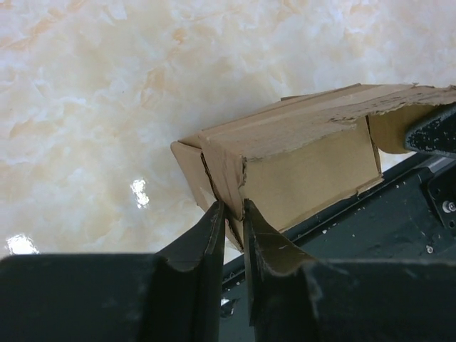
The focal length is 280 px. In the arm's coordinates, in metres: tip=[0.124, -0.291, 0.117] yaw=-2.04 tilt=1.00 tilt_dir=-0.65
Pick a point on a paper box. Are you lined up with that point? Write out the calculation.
Paper box: at (306, 171)
Where the gripper would land if it went straight down: (233, 207)
Gap right in the picture ≈ 0.044 m
Gap up in the picture ≈ 0.020 m
Picture right, in the arm's axes = (cos(yaw), sin(yaw)) = (cos(-2.04), sin(-2.04)) = (-0.452, -0.892)
Picture up, in the arm's axes = (-sin(yaw), cos(yaw)) = (0.892, -0.452)
Move = gap right × picture right + gap up × picture up = 0.044 × (-0.452, -0.892) + 0.020 × (0.892, -0.452) = (-0.002, -0.048) m
Goal = tip + move = (0.124, -0.291) + (-0.002, -0.048) = (0.122, -0.339) m
Length of the move = √((-0.002)² + (-0.048)²) = 0.048 m
Lined up (within 0.02 m)? 0.048 ≥ 0.02, so no
